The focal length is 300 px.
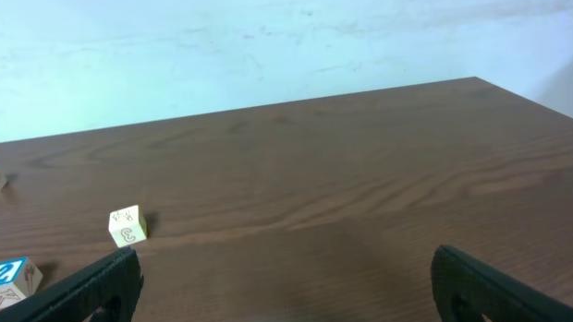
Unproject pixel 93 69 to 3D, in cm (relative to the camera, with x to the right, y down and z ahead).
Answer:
(-36.1, -17.1, 54.9)

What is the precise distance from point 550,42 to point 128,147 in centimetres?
89.1

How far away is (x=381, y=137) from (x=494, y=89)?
1.056 feet

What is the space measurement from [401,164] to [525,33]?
49.4cm

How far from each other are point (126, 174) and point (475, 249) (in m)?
0.45

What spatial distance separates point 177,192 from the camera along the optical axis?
399 millimetres

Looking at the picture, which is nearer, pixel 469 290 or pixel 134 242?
pixel 469 290

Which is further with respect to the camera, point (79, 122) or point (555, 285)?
point (79, 122)

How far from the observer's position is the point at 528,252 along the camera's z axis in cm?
28.7

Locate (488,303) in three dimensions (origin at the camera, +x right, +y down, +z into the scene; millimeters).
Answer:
(48, 34, 71)

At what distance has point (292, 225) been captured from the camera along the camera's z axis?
336 millimetres

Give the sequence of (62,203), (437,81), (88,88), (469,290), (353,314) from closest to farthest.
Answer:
(469,290) < (353,314) < (62,203) < (88,88) < (437,81)

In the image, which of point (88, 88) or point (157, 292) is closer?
point (157, 292)

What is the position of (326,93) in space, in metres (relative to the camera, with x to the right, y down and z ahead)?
(0.086, -0.145, 0.647)

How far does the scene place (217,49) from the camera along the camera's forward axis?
0.57 meters

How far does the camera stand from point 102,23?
1.687ft

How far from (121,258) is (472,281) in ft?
0.31

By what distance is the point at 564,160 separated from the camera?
0.40 m

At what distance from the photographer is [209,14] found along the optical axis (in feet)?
1.75

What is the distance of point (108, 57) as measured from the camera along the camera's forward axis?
1.782 feet

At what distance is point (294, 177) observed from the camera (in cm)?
41.0

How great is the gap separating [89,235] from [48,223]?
69mm

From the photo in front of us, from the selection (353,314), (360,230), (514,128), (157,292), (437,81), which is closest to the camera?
(353,314)
